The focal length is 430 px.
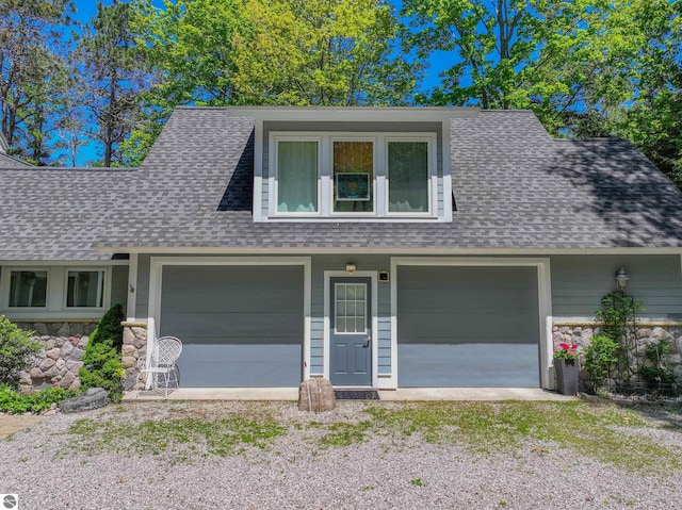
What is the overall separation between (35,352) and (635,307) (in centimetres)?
1014

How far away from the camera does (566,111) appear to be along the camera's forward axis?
57.5 ft

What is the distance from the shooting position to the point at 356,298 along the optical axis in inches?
293

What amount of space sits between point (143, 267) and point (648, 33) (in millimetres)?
19796

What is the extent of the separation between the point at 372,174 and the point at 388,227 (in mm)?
1071

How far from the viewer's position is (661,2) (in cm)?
1570

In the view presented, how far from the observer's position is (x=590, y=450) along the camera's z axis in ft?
15.6

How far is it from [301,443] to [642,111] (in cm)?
1788

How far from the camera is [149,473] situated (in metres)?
4.15

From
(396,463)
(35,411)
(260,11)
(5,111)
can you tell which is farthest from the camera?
(5,111)

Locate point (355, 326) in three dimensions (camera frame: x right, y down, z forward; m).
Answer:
(0.25, 1.24, 7.42)

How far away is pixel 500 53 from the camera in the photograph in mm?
17656

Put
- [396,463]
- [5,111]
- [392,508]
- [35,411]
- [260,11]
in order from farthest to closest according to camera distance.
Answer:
[5,111] → [260,11] → [35,411] → [396,463] → [392,508]

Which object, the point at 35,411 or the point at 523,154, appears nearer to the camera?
the point at 35,411

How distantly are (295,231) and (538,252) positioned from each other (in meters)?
4.11

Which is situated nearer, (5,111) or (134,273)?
(134,273)

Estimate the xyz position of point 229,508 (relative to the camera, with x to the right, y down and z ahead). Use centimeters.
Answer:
(-91, 208, 350)

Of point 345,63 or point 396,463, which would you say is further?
point 345,63

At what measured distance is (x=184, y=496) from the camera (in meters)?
3.69

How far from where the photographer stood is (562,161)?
914 centimetres

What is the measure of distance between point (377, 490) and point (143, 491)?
209cm

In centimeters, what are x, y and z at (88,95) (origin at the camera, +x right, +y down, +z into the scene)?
(-1139, -722, 1927)

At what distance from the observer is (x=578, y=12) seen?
1619cm
